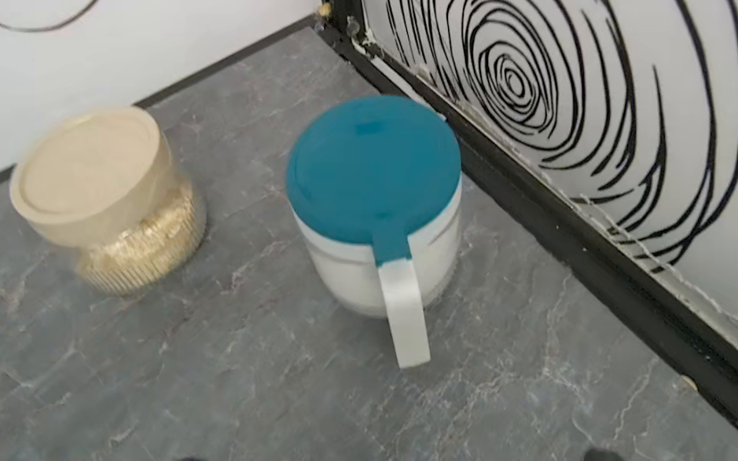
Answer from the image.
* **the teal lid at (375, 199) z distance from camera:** 9 in
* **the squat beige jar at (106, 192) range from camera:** 11 in
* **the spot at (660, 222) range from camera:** 12 in
